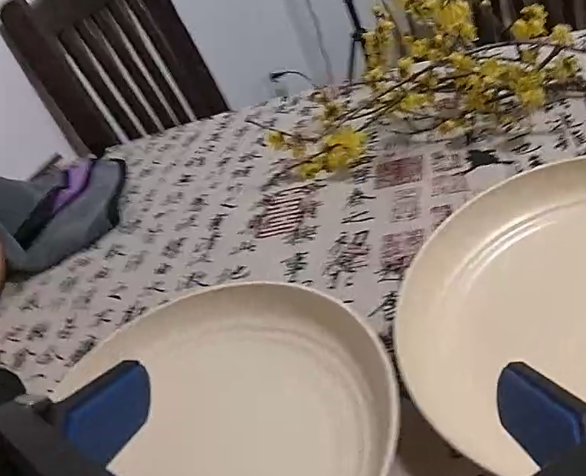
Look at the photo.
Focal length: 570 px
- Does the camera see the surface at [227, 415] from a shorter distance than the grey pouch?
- yes
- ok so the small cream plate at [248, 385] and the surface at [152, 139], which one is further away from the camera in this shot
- the surface at [152, 139]
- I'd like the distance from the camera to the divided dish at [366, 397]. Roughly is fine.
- This photo doesn't show any divided dish.
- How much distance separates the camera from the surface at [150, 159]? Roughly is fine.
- about 24 inches
